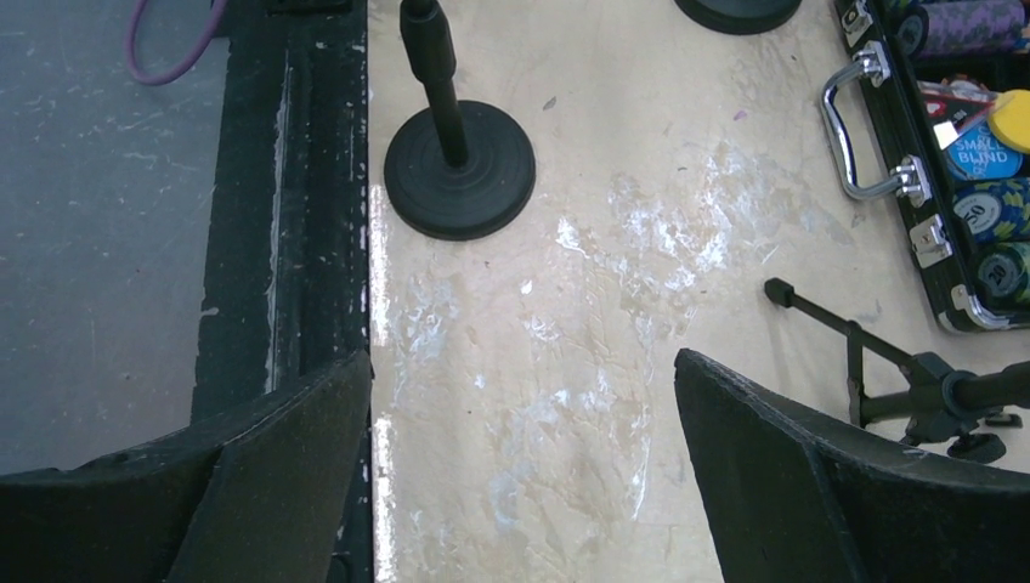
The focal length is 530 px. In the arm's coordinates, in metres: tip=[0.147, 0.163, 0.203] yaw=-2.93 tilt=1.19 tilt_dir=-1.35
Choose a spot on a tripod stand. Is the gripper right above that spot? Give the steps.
Tripod stand: pixel (952, 400)
Where the gripper would land: (527, 455)
Offset right in the image ≈ 0.195 m
Offset up in the image ≈ 0.013 m
Image right, in the arm's axes = (cos(yaw), sin(yaw)) = (cos(-2.93), sin(-2.93)) = (-0.978, -0.210)
Image up, in the arm's axes = (-sin(yaw), cos(yaw)) = (0.210, -0.978)
Move = offset right * image right + offset up * image up = 0.195 * (-0.978, -0.210) + 0.013 * (0.210, -0.978) = (-0.188, -0.054) m
New position = tip + move = (0.147, 0.163) + (-0.188, -0.054) = (-0.041, 0.109) m
Distance to move = sqrt((-0.188)^2 + (-0.054)^2) = 0.196 m
Lined up (within 0.02 m)? 0.196 >= 0.02, so no
